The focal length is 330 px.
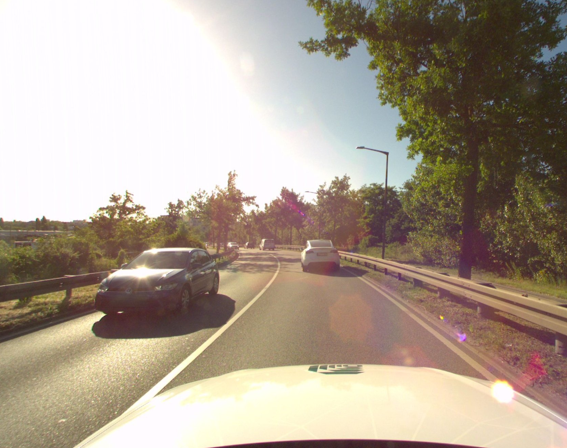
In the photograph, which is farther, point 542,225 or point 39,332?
point 542,225

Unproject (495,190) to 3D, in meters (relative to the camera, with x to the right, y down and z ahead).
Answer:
(11.47, -1.84, 16.42)

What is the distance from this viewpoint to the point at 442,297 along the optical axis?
23.8 feet

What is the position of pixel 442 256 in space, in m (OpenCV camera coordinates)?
(8.96, 1.79, 17.41)

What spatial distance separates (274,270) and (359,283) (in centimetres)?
765

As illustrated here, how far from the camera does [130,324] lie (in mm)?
6710

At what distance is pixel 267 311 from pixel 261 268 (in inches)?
483

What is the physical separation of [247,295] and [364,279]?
15.8ft

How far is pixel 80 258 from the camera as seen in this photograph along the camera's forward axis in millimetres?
16737

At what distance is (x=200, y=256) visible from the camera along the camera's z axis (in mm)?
9377

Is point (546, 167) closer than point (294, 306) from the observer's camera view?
Yes

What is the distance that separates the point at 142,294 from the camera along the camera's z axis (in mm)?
7712

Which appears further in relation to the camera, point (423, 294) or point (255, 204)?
point (255, 204)

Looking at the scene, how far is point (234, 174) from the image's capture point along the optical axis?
4269 centimetres

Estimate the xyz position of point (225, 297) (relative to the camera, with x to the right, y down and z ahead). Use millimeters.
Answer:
(-1536, 2009, 9411)

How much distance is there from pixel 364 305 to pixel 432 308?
1.61 meters

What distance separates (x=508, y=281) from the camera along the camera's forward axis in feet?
36.6

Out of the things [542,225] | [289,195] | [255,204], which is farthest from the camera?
[289,195]

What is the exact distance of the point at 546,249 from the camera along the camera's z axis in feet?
34.3

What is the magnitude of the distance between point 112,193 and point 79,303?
3055 cm

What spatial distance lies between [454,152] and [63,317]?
31.2ft

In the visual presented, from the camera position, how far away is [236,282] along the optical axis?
13183mm

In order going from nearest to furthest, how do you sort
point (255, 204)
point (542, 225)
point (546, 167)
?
point (546, 167)
point (542, 225)
point (255, 204)
